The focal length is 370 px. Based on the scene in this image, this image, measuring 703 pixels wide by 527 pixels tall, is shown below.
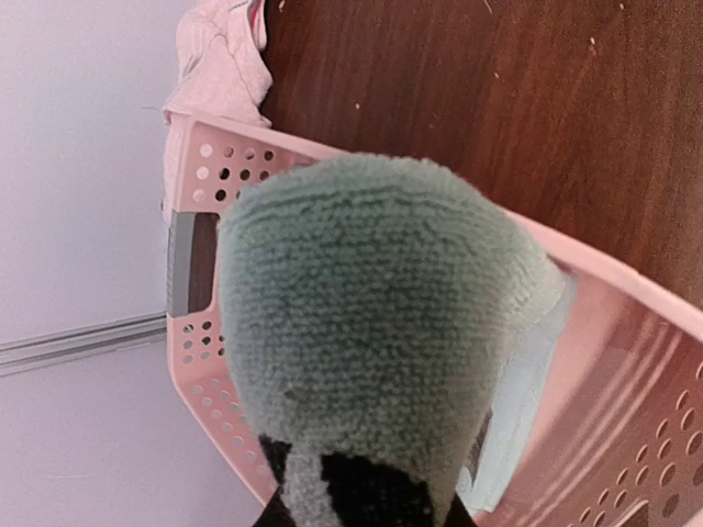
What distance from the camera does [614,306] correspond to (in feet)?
0.449

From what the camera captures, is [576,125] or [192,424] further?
[192,424]

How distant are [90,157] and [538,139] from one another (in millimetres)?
466

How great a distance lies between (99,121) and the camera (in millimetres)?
343

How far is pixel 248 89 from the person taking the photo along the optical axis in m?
0.256

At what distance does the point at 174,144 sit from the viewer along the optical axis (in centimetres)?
29.9

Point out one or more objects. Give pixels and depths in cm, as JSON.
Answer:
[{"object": "green towel", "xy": [363, 318], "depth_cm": 6.2}, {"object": "pale blue-grey towel", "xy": [523, 384], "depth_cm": 16.7}]

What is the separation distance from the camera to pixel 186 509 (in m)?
0.265

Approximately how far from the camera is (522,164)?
6.22 inches

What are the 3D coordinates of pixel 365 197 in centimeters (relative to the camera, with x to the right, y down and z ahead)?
(0.1, -1.3, 6.1)

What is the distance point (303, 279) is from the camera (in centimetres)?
6.2

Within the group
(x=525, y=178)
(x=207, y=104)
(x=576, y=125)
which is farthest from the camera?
(x=207, y=104)

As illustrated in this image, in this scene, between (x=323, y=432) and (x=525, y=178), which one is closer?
(x=323, y=432)

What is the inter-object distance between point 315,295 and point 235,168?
191mm

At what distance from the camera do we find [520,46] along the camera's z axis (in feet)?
0.480

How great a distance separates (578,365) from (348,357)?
0.140m

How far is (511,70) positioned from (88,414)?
0.491 m

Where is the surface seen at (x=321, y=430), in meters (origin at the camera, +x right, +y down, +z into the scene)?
(-0.007, 0.028, 0.061)
